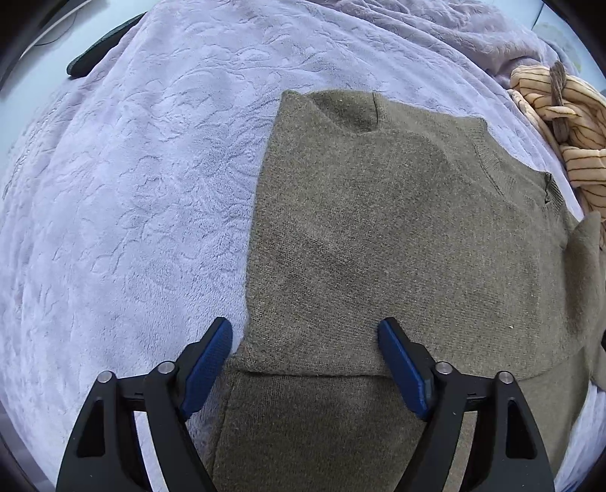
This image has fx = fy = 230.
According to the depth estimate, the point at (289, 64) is 232 mm from the camera.
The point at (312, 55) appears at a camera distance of 234 mm.
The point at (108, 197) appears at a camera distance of 182 mm.
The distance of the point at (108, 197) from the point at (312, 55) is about 315 mm.
